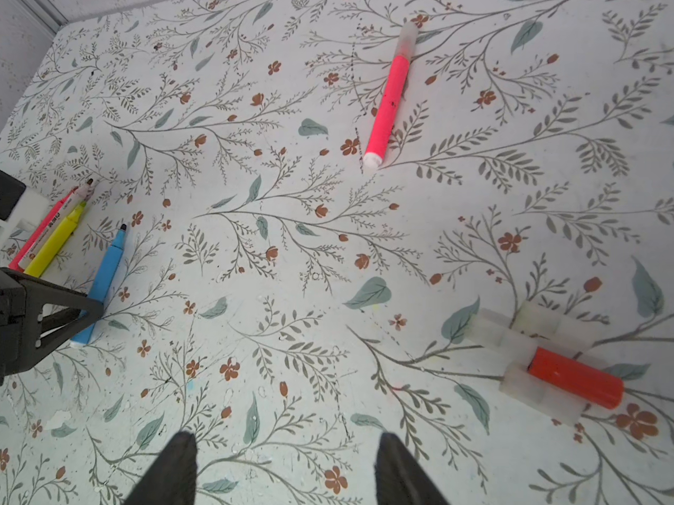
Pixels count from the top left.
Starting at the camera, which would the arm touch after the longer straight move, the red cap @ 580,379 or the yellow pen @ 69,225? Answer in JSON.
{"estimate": "the yellow pen"}
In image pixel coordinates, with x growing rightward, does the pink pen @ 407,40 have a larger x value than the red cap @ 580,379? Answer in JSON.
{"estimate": "no"}
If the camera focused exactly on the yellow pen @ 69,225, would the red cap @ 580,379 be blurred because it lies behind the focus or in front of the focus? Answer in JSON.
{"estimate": "in front of the focus"}
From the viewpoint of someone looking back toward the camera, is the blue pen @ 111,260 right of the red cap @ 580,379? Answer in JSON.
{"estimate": "yes"}
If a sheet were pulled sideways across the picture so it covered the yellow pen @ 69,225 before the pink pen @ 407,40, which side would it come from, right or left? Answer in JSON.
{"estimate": "left"}
